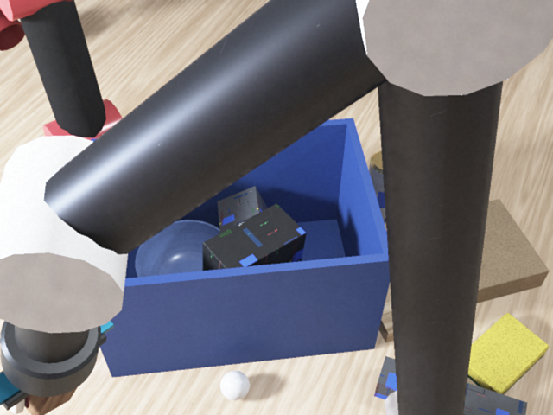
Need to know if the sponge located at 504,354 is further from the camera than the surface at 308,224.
No

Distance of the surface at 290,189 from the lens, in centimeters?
105.9cm

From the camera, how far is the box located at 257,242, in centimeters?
89.2cm

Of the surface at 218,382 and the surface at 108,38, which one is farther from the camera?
The surface at 108,38

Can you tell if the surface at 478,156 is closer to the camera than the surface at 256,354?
Yes

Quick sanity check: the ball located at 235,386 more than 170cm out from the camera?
No

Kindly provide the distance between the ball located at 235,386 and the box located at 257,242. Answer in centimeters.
19.6cm

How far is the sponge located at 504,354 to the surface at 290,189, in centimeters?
40.0cm

